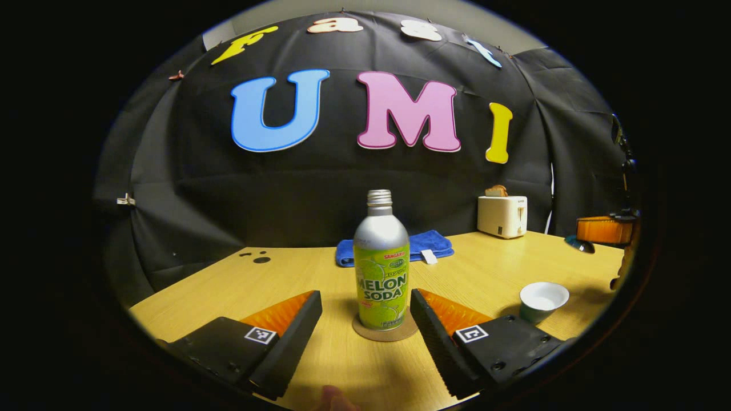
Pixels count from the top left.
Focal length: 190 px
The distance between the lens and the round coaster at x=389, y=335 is 167 mm.
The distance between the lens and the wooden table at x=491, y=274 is 282 mm.
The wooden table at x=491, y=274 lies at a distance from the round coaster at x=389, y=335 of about 253 mm.
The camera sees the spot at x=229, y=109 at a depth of 372 mm.
